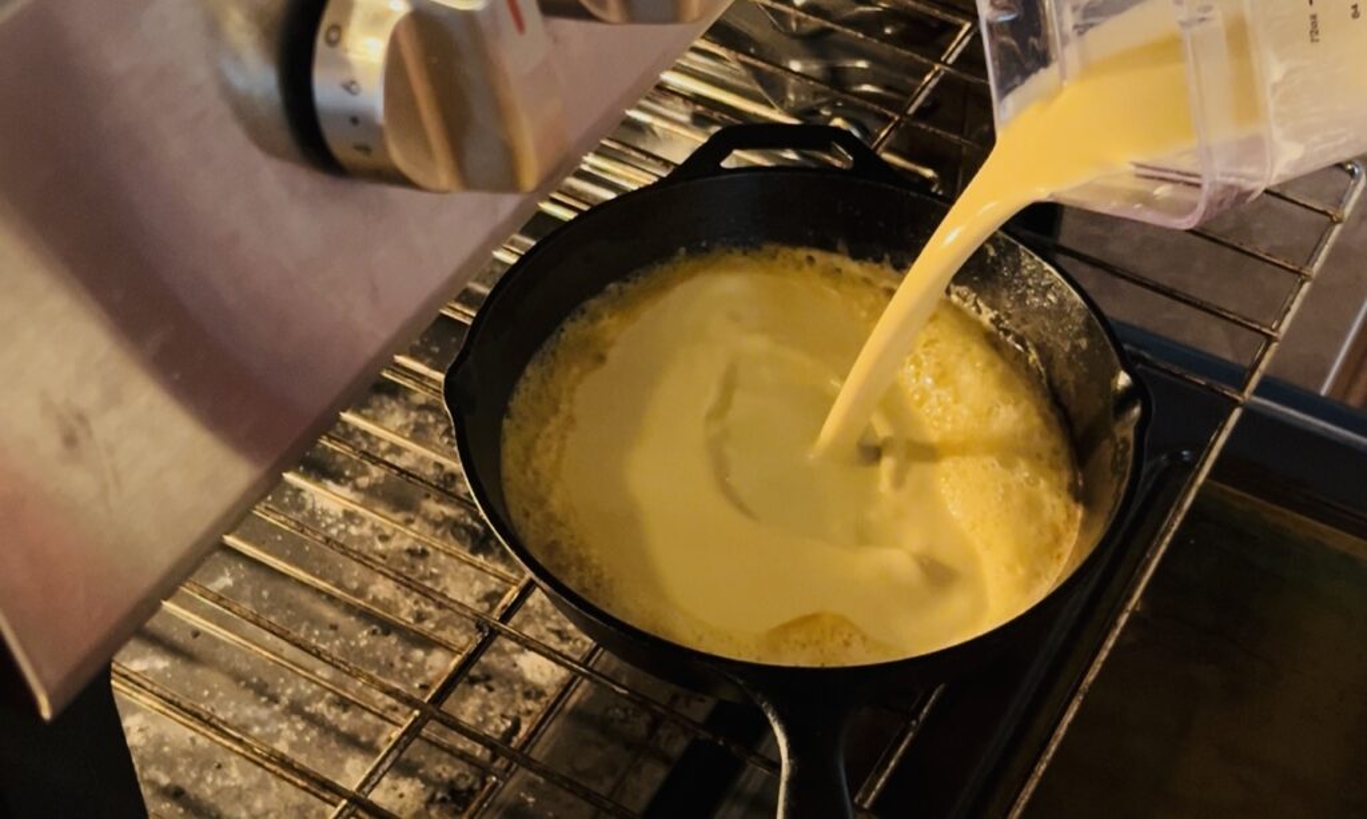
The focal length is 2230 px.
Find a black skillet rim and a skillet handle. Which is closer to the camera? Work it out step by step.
Black skillet rim: pixel (744, 663), depth ≈ 75.2 cm
Skillet handle: pixel (786, 140), depth ≈ 94.7 cm
Comparison: 75.2 < 94.7
Closer: black skillet rim
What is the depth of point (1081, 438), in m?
0.958
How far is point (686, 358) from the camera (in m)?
0.972
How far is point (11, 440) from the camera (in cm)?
64.5
